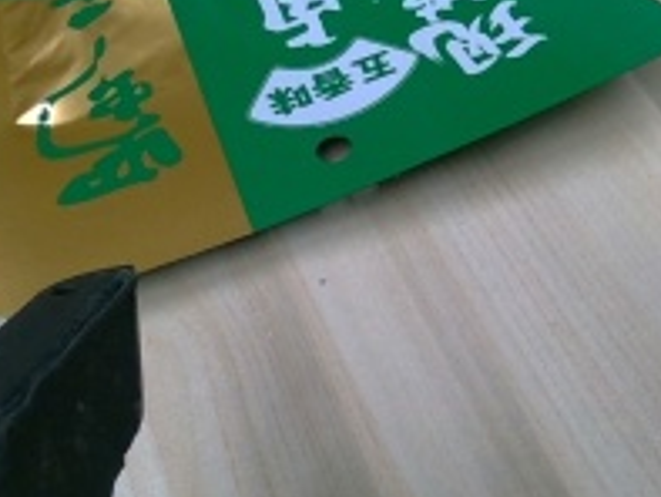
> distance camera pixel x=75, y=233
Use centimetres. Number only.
16.5
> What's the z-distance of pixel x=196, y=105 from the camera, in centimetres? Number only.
17.8
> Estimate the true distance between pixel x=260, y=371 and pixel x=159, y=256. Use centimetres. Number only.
3.5
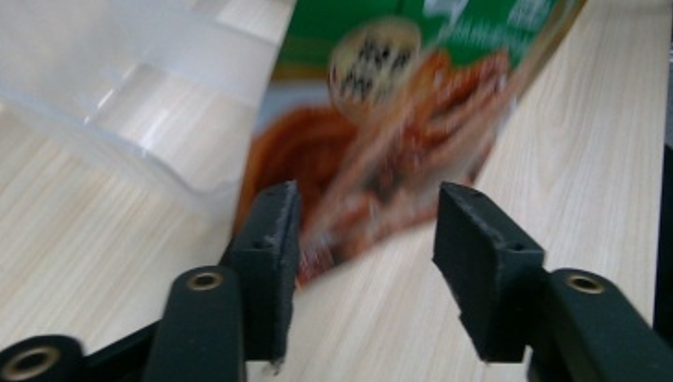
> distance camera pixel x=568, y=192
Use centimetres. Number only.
24.9
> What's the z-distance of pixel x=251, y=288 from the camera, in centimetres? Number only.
7.3
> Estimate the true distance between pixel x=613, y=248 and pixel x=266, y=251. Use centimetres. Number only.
23.9
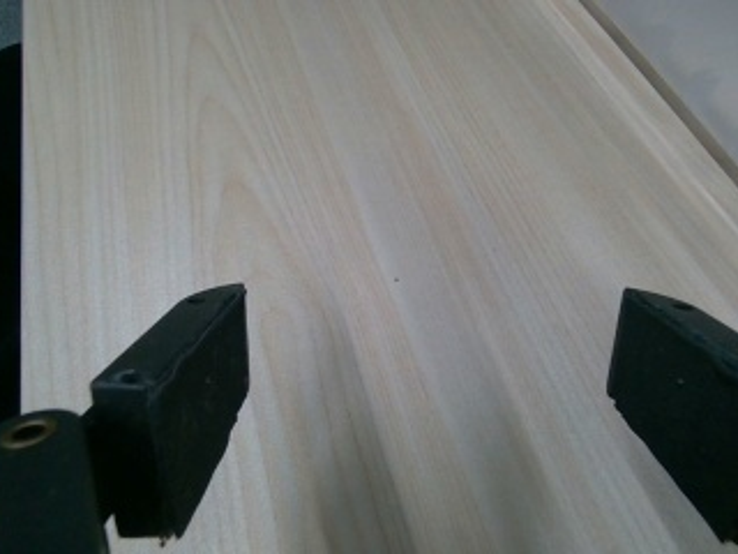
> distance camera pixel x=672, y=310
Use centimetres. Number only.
8.0
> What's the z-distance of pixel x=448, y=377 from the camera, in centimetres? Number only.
13.8
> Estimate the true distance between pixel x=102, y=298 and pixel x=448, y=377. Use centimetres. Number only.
10.7
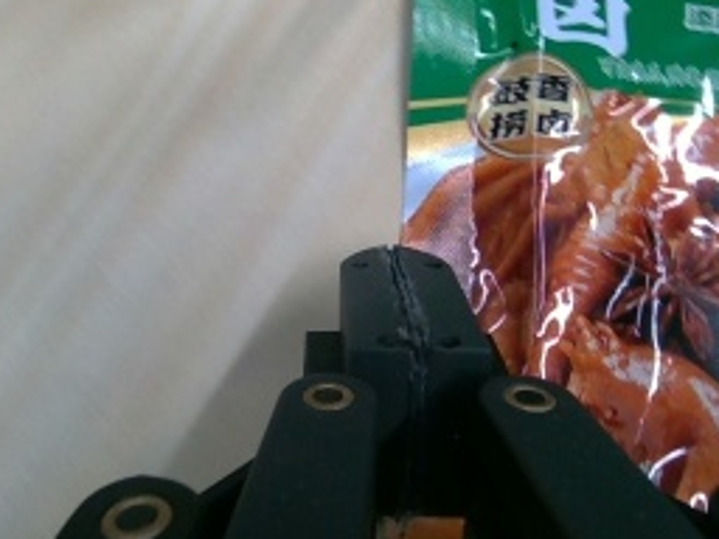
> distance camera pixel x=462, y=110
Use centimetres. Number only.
13.4
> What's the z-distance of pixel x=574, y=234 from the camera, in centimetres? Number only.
12.5
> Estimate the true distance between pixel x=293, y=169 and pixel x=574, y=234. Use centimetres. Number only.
5.8
